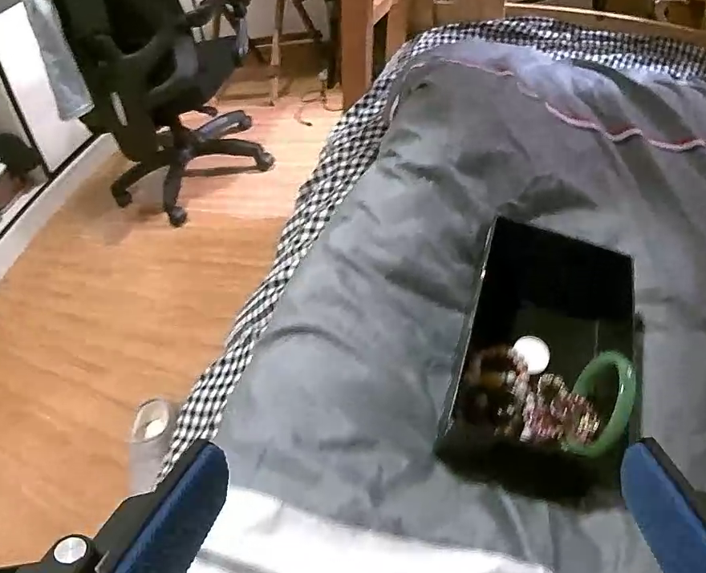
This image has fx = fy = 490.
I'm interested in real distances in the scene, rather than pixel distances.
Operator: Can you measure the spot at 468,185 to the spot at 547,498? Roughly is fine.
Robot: 25 centimetres
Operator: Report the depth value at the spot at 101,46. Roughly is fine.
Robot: 108 centimetres
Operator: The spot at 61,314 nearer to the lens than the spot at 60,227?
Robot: Yes
